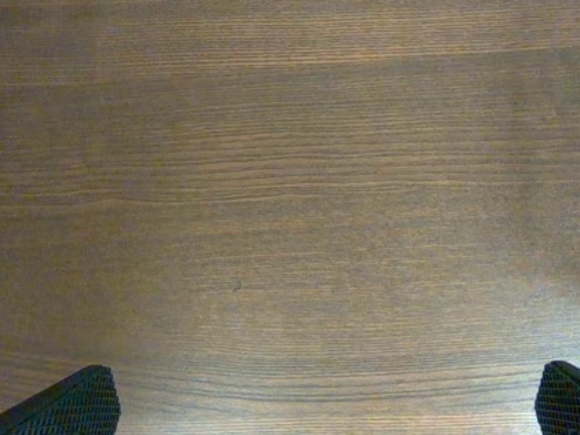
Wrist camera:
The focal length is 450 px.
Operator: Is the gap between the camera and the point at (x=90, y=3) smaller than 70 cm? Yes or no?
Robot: Yes
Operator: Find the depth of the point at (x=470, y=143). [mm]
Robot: Roughly 336 mm.
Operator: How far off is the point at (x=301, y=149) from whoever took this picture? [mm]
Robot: Close to 356 mm.
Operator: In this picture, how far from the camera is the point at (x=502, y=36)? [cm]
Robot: I'd say 33.5 cm.
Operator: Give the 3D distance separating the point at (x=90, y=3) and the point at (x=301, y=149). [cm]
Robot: Somewhere around 21.4 cm.
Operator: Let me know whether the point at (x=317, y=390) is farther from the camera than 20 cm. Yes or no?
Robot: Yes
